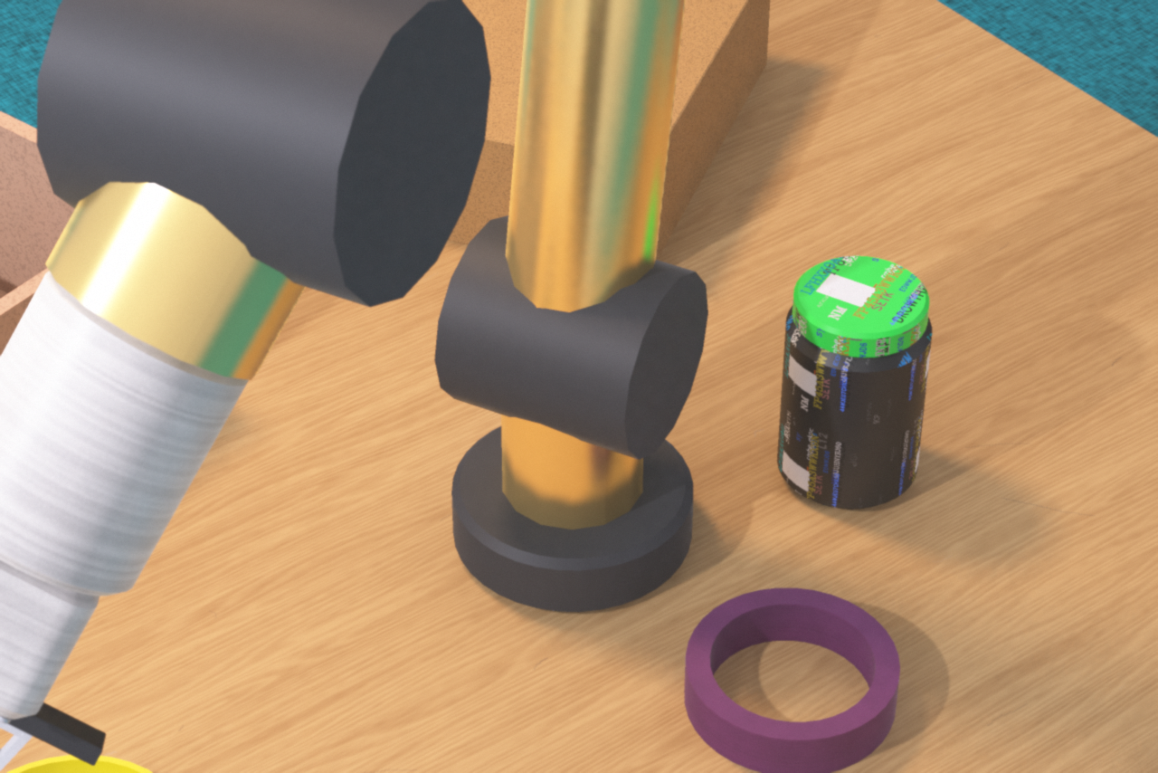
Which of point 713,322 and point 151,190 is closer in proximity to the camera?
point 151,190

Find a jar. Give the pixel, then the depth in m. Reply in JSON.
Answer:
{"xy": [854, 382], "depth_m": 1.305}

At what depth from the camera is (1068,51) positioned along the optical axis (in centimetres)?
297.9

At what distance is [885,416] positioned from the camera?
4.333ft

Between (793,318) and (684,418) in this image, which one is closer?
(793,318)

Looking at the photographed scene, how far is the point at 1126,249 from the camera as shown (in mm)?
1535

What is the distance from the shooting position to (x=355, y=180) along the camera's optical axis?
739 millimetres

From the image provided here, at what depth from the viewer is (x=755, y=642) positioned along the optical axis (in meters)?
1.288

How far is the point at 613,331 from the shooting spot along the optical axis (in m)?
1.216

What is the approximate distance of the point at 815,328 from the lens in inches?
51.17

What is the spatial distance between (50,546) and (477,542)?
1.766ft

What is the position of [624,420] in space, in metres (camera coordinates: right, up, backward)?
(0.021, -0.015, -1.221)

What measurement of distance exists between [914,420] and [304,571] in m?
0.308

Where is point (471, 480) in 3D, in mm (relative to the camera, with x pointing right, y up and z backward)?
(-52, -46, -1327)

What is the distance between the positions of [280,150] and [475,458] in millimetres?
615

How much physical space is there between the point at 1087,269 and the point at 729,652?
37.3 cm

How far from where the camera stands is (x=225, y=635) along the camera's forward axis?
1.293m

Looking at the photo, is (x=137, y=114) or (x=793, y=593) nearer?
(x=137, y=114)
